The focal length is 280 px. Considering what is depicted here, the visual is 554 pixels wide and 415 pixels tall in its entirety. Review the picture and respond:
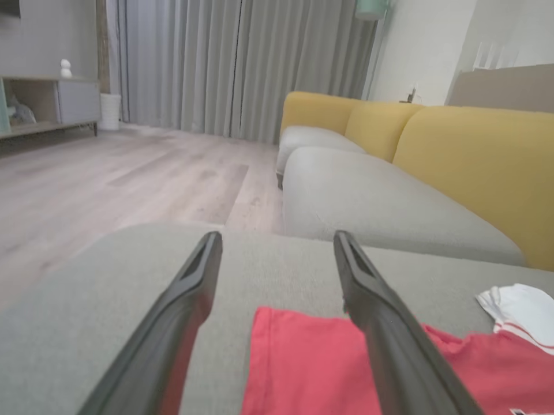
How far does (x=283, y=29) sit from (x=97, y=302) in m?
3.775

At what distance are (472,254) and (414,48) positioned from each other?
7.521 feet

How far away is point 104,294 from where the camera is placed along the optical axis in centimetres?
29.5

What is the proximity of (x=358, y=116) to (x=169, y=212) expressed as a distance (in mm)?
1859

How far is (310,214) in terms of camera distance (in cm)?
73.7

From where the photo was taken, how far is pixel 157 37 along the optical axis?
333.4 centimetres

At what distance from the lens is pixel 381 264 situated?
0.421m

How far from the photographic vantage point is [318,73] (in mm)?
3524

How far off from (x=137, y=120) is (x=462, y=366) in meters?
4.118

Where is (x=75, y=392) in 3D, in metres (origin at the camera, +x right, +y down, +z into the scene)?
(-0.148, 0.136, 0.194)

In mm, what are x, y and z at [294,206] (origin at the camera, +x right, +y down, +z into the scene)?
(55, -3, 927)

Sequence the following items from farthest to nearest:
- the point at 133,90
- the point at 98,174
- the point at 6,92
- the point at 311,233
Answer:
the point at 133,90
the point at 6,92
the point at 98,174
the point at 311,233

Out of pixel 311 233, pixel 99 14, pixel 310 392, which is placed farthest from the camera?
pixel 99 14

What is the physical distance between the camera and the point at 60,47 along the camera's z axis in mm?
2416

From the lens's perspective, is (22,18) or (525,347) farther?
(22,18)

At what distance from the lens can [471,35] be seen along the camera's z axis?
161.6cm

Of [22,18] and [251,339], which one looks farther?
[22,18]

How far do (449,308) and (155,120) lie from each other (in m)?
3.960

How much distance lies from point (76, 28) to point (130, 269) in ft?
10.686

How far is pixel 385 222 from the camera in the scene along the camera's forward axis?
0.672 meters

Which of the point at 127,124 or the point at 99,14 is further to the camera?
the point at 127,124

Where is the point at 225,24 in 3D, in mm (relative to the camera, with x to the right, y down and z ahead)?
(-592, -2126, 3312)

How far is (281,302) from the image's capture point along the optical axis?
0.306m
